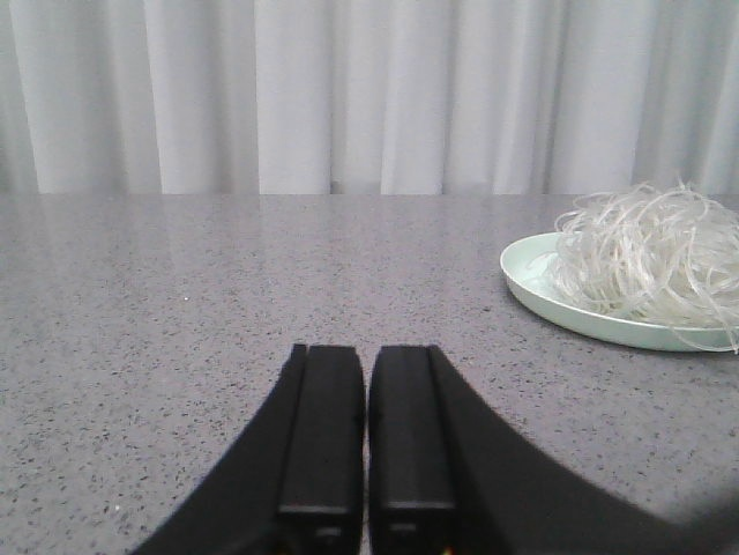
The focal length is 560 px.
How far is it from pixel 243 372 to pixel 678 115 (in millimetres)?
662

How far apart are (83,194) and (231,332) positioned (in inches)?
18.49

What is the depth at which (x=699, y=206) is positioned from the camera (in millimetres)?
361

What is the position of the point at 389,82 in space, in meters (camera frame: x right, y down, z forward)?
(0.023, -0.201, 0.675)

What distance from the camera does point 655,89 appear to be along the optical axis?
0.71 meters

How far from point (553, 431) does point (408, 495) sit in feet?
0.69

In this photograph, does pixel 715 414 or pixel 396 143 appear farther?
pixel 396 143

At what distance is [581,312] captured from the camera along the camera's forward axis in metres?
0.34

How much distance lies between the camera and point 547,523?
2.46 inches

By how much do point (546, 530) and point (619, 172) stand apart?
2.412 ft

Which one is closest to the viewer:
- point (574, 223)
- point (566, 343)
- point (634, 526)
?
point (634, 526)

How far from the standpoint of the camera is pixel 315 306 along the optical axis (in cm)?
39.6

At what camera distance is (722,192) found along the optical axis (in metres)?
0.73

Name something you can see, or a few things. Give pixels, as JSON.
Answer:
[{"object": "plate", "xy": [531, 279]}]

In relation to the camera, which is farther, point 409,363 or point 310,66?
point 310,66

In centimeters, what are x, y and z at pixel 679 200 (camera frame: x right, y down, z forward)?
(19.8, -3.3, 36.6)

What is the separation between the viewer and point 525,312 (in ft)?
1.27

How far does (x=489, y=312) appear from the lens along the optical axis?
0.39 metres
